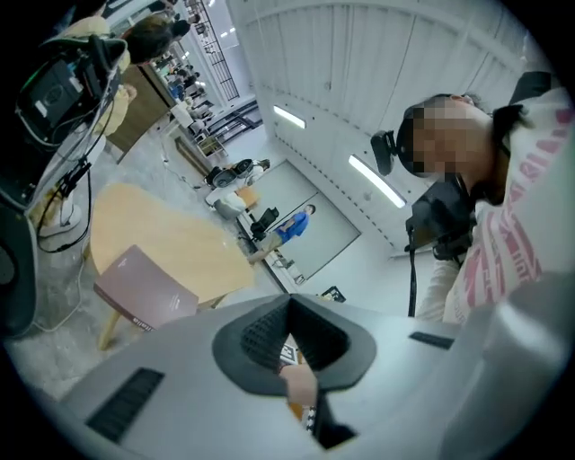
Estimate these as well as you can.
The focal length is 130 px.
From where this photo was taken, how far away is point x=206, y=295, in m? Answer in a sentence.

I'd estimate 0.39 meters.

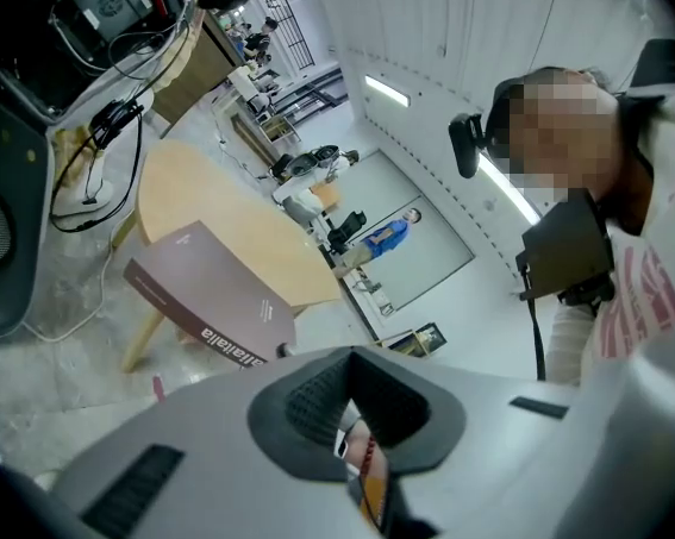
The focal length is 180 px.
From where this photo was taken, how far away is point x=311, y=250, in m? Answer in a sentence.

I'd estimate 0.88 meters.

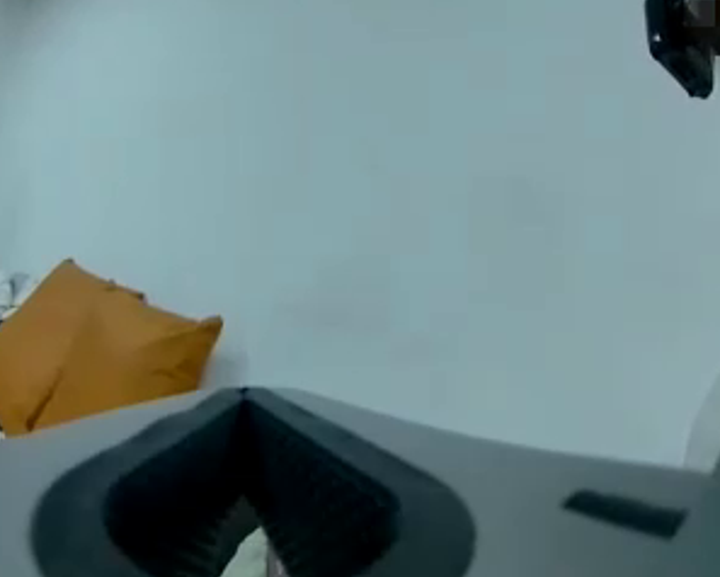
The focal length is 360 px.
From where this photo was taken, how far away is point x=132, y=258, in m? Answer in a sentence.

I'd estimate 0.90 meters.

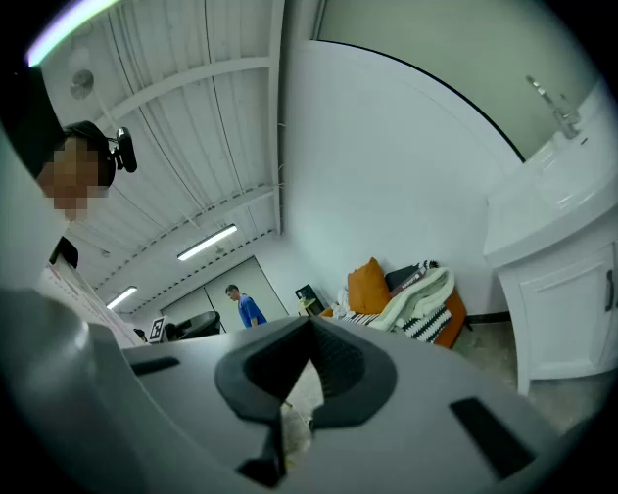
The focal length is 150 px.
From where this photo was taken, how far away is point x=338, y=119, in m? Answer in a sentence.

I'd estimate 0.87 meters.

